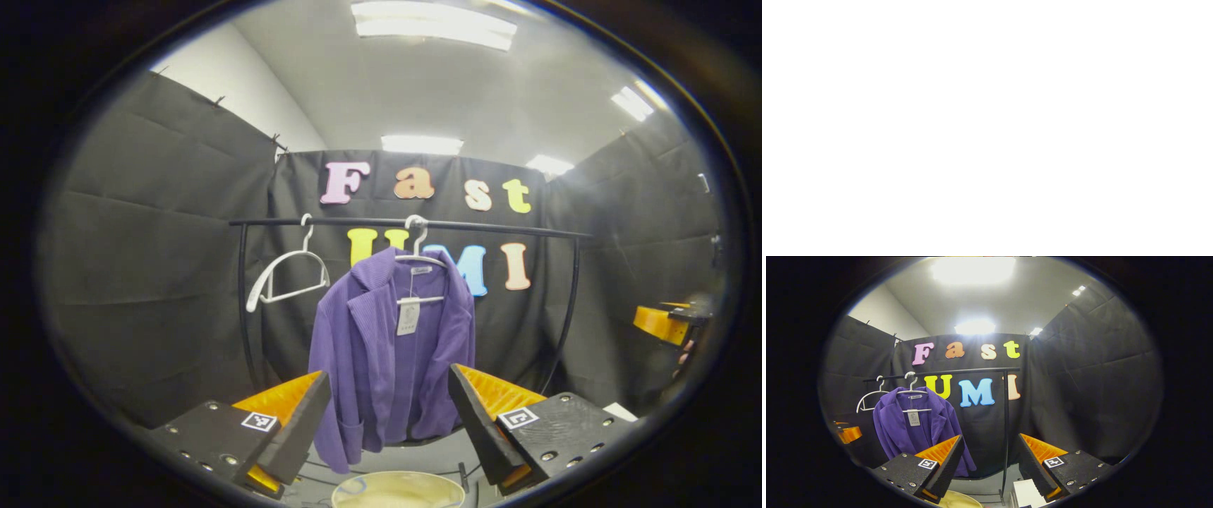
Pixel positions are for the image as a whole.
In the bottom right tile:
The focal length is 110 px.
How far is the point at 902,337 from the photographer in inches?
58.67

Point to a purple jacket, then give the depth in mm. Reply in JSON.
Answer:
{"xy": [913, 427], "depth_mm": 398}

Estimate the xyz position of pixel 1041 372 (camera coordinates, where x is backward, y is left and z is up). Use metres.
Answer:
(-1.114, -0.556, 0.143)

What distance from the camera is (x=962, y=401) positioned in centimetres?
113.0

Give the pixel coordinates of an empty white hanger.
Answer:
[869,395]

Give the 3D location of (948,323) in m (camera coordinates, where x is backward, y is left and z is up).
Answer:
(-2.559, 1.170, 1.972)

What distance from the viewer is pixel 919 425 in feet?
1.374

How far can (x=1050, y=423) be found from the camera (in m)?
0.844

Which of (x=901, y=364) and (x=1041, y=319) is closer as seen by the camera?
(x=901, y=364)

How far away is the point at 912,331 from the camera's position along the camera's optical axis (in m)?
1.887

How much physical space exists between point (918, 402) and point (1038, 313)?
3.284m

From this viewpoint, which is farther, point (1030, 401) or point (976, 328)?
point (976, 328)

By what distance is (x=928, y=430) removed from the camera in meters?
0.441

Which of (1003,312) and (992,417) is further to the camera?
(1003,312)

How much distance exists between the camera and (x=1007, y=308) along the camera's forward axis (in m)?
2.120

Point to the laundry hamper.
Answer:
(961, 498)

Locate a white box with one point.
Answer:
[1026, 496]

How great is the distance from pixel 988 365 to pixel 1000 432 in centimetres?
84.9

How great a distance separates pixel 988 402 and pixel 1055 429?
2.353 ft

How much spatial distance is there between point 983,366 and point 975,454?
1116mm

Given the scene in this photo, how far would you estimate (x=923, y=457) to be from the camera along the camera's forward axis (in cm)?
7.4
